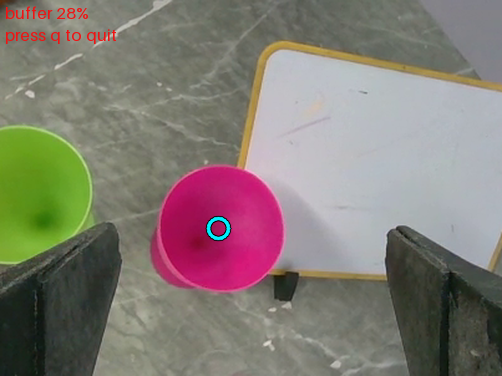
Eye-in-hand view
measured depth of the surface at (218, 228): 41.1 centimeters.
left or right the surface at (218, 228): Left.
